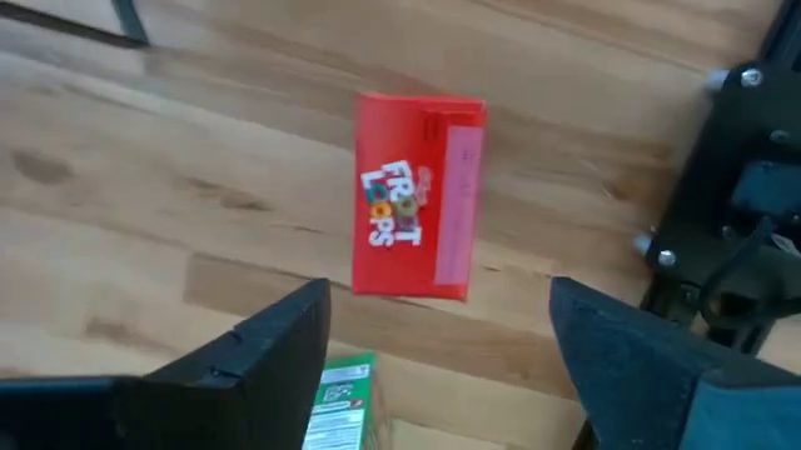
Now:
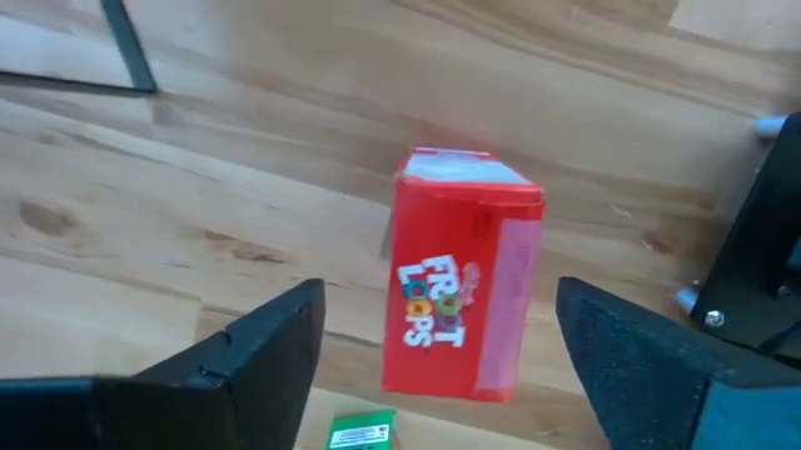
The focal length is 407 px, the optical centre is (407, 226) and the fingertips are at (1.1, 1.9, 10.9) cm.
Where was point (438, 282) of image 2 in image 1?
[396, 186]
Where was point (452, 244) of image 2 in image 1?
[407, 150]
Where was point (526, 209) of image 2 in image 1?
[470, 116]
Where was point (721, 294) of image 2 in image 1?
[672, 235]
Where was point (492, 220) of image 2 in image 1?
[440, 125]
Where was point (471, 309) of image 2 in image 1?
[426, 209]
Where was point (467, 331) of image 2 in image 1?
[424, 230]
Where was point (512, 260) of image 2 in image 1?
[460, 163]
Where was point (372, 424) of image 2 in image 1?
[354, 364]
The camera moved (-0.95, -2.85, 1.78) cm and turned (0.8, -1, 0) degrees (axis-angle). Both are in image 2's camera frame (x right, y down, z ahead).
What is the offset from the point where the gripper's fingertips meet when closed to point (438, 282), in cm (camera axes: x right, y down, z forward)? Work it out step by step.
Match in image 1: (396, 186)
Lens distortion: small
With the camera's turn undone = (396, 186) rotated by (-0.8, 1, 0) degrees = (403, 192)
Shift in y = 192 - 282 = -90 px
Pixels from centre = 192 - 226 = -34 px
Depth = (focal length * move down - pixels from centre * move ahead) / shift = (407 * (-2.85) - (-34) * 1.78) / (-90) = (-1159.95 - (-60.52)) / (-90) = -1099.43 / (-90) = 12.2 cm
Right of the camera = (x - centre x) * depth / focal length = (438 - 407) * 12.2 / 407 = 0.9 cm
Down from the camera = (y - centre y) * depth / focal length = (282 - 226) * 12.2 / 407 = 1.7 cm
Offset = (right, down, depth) - fingertips = (0.9, 1.7, 12.2) - (1.1, 1.9, 10.9) = (-0.2, -0.2, 1.3) cm
Between the fingers? maybe
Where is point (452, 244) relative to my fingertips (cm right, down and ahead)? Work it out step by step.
Match in image 1: (407, 150)
Lens distortion: small
With the camera's turn undone = (407, 150) rotated by (-0.8, 1, 0) degrees = (414, 156)
Shift in y = 156 - 244 = -88 px
Pixels from centre = 156 - 226 = -70 px
Depth = (focal length * move down - pixels from centre * move ahead) / shift = (407 * (-2.85) - (-70) * 1.78) / (-88) = (-1159.95 - (-124.6)) / (-88) = -1035.35 / (-88) = 11.8 cm
Right of the camera = (x - centre x) * depth / focal length = (452 - 407) * 11.8 / 407 = 1.3 cm
Down from the camera = (y - centre y) * depth / focal length = (244 - 226) * 11.8 / 407 = 0.5 cm
Offset = (right, down, depth) - fingertips = (1.3, 0.5, 11.8) - (1.1, 1.9, 10.9) = (0.2, -1.4, 0.9) cm
Between the fingers? maybe
